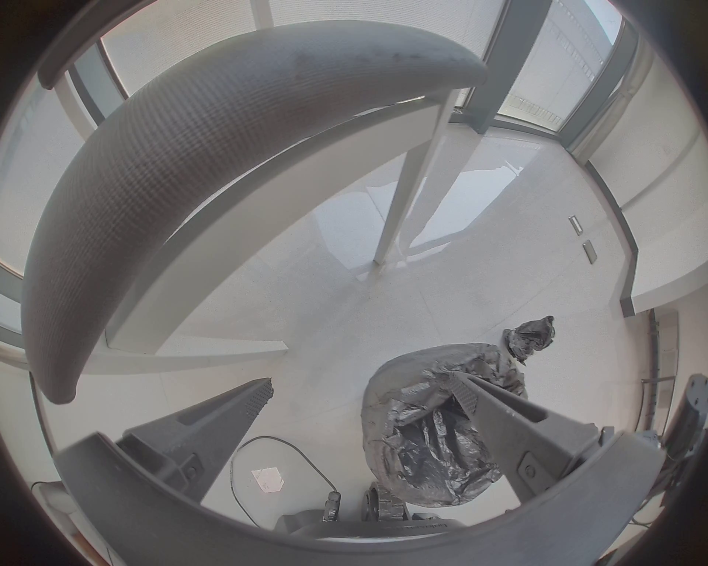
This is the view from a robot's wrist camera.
> which of the surface at (398,163) and the surface at (306,248) does the camera see from farther away
the surface at (398,163)
> the camera and the surface at (521,303) more than 76 centimeters apart? Write 1 for yes and 0 for no.
0
> Is it the surface at (371,149) or the surface at (388,443) that's farther from the camera?
the surface at (388,443)
> Need depth of the surface at (356,399) from the camera. Give it in cm.
about 40.2 centimeters
